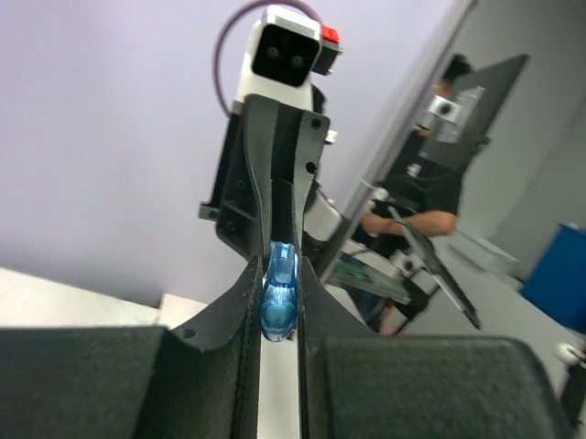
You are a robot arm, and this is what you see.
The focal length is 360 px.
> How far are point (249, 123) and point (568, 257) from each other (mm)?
about 2405 mm
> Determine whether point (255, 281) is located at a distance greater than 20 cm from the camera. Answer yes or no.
no
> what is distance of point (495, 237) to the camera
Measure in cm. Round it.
about 280 cm
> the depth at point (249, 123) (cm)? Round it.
about 23 cm
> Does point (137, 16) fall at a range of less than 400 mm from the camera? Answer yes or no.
no
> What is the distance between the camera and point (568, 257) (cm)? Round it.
about 203 cm
